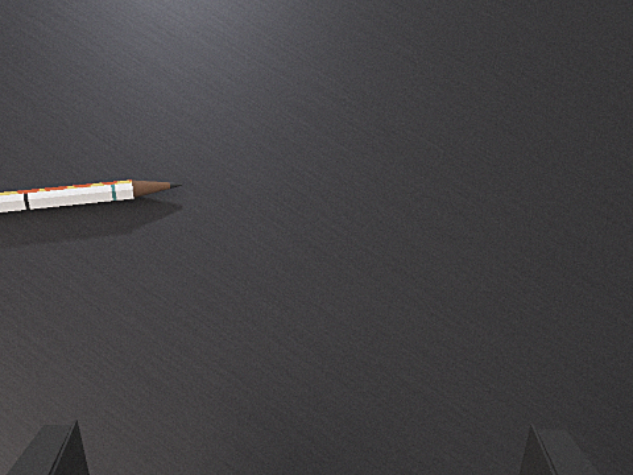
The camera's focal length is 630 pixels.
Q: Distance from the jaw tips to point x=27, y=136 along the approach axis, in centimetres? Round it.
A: About 13 cm.
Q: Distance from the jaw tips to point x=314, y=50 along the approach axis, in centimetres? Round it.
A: About 18 cm.
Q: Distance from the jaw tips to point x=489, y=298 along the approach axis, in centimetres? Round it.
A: About 10 cm.
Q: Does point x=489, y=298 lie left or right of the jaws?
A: Right!
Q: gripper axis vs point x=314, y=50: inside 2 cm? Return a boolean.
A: false
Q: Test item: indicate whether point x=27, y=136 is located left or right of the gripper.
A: left
